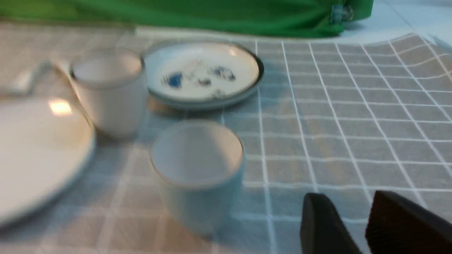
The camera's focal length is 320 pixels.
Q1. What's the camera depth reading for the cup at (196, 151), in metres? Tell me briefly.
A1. 0.291 m, roughly.

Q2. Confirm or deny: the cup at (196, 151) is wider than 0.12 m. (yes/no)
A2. No

